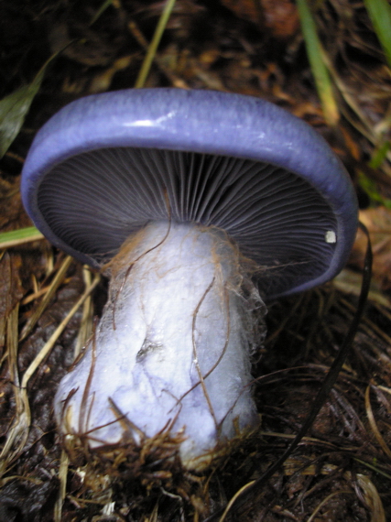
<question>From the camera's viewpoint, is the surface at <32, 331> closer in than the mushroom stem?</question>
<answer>No.</answer>
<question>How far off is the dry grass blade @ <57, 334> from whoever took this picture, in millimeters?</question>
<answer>Around 134 millimeters.</answer>
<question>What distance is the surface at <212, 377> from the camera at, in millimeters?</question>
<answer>Around 107 millimeters.</answer>
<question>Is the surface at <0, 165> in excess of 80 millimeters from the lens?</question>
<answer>Yes.</answer>
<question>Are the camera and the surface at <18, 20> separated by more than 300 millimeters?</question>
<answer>No.</answer>
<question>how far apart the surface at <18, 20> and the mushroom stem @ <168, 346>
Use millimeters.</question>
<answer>~115 millimeters</answer>
